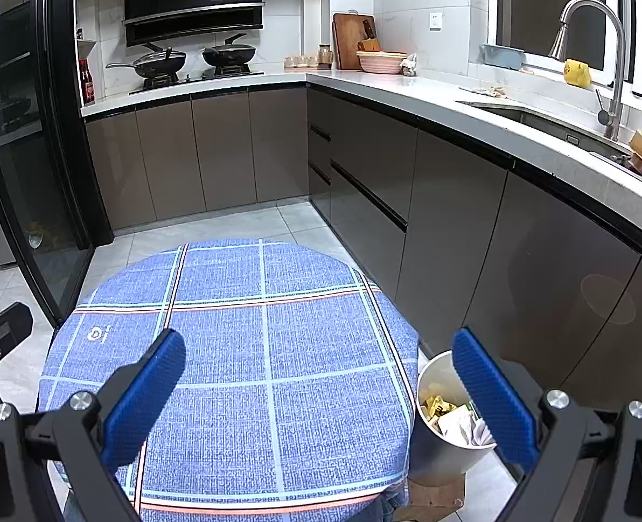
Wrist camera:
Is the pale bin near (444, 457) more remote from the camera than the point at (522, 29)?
no

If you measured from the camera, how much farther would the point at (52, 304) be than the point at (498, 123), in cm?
about 48.0 cm

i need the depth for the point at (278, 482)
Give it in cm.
about 28.4 cm

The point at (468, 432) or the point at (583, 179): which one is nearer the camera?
the point at (583, 179)

